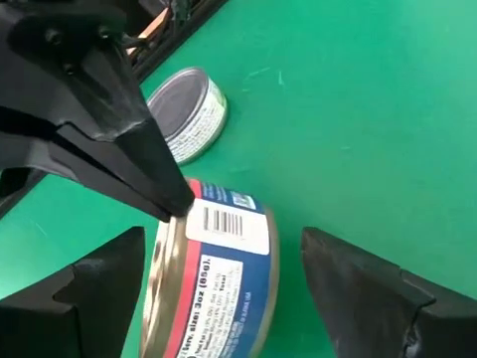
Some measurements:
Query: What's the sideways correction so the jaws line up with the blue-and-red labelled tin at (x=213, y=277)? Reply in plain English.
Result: Roughly 4mm left.
